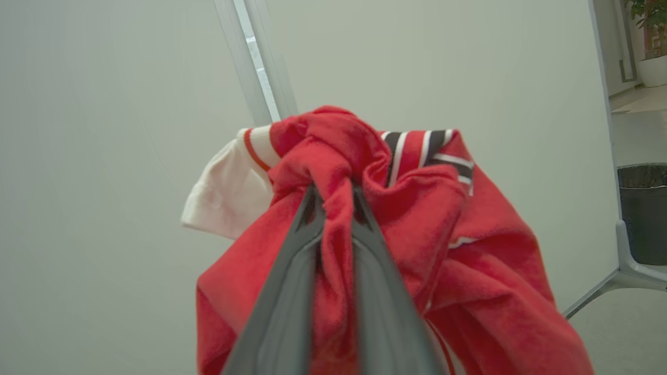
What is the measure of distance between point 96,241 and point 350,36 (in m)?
0.53

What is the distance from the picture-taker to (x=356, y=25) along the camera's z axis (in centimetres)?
47.6

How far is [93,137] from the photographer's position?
408 millimetres

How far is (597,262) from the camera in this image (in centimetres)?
77.4

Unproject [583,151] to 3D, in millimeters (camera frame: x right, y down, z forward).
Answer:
(627, -90, 711)

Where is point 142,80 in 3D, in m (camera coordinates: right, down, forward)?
(-0.298, -0.167, 0.421)

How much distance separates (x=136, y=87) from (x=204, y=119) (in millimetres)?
110

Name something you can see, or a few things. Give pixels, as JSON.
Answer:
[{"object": "bin", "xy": [657, 212]}, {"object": "garment", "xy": [476, 278]}, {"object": "floor", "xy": [639, 336]}]

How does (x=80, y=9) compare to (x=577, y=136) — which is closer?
(x=80, y=9)

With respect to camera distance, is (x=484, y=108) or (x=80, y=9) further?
(x=484, y=108)

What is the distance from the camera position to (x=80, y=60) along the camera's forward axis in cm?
39.0

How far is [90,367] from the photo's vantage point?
1.409 ft

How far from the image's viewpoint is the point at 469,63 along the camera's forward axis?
55.9cm

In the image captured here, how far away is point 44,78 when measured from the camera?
1.237ft

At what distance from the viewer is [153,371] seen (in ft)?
1.52

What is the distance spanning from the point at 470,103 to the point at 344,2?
0.31 m

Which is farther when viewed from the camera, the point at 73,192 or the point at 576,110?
the point at 576,110

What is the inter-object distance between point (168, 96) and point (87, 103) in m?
0.12
